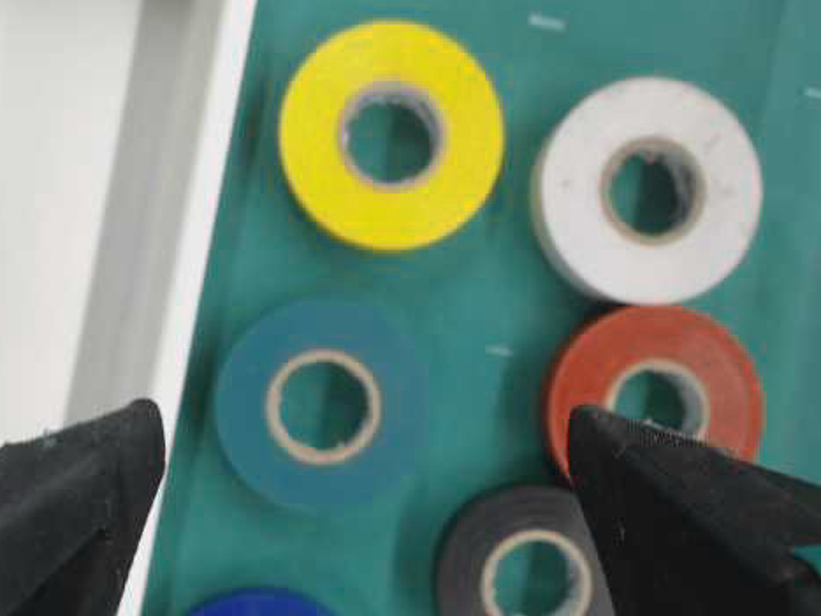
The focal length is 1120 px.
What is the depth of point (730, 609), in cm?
9.9
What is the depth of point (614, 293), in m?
0.380
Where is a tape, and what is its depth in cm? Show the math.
Pixel: (401, 64)
Opposite edges: (392, 22), (392, 250)
Span in the image = 250 − 22 = 228 px
Actual span ≈ 7.7 cm
Distance = focal length × actual span / span in the image = 1120 × 7.7 / 228 = 37.8 cm
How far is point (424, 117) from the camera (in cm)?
38.9
